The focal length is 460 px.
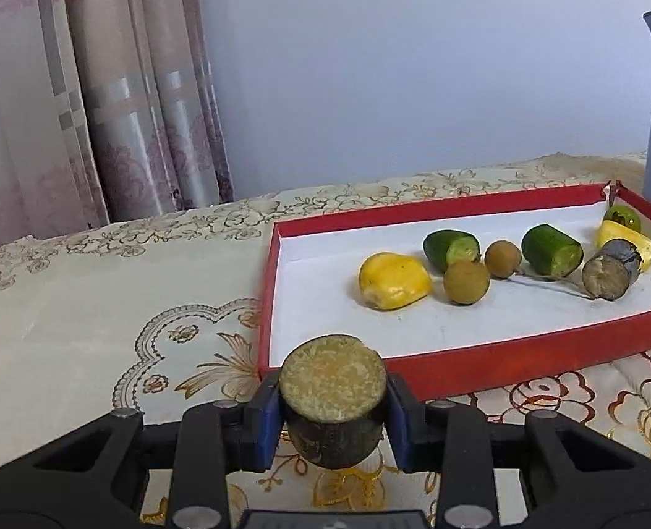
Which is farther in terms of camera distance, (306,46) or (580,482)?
(306,46)

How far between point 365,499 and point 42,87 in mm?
787

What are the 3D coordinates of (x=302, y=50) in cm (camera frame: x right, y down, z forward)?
(-5.8, -53.1, 106.2)

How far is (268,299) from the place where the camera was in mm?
276

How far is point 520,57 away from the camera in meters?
0.894

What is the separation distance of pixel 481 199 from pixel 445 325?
0.482 feet

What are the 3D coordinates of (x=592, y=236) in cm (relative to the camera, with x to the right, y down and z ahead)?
(22.7, -2.5, 34.7)

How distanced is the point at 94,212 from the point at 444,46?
81.5cm

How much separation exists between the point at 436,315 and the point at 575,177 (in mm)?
331

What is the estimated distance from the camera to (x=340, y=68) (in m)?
1.054

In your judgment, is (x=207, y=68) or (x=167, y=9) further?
(x=207, y=68)

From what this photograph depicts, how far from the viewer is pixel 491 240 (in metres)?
0.360

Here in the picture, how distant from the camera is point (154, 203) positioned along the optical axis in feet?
2.717

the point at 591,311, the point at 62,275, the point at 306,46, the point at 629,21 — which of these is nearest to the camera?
the point at 591,311

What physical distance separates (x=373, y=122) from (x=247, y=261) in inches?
31.66

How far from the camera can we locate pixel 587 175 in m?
0.486

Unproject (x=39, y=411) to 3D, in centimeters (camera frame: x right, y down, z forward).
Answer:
(-18.2, 9.2, 24.2)

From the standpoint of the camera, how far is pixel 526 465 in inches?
3.25

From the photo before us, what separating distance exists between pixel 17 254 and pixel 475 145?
96.2 centimetres

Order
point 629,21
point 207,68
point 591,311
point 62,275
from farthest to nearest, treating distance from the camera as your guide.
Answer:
1. point 207,68
2. point 629,21
3. point 62,275
4. point 591,311

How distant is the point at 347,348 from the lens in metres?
0.140

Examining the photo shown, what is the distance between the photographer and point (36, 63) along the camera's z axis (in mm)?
616

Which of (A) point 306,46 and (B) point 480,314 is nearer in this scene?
(B) point 480,314
